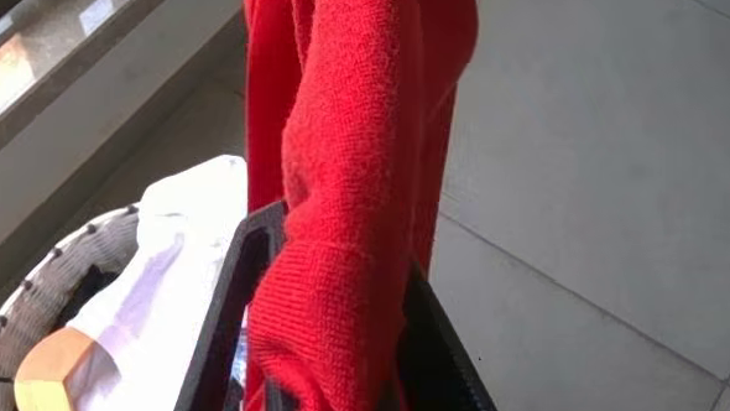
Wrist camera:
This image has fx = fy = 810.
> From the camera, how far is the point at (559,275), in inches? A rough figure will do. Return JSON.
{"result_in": 45}
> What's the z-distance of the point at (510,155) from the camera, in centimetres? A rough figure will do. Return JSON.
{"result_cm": 125}
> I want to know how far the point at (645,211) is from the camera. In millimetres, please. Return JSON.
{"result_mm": 1212}
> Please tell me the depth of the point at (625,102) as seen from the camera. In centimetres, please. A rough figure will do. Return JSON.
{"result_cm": 132}
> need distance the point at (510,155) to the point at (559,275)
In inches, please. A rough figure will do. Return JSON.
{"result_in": 8}
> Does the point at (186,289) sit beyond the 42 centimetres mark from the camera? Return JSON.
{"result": true}
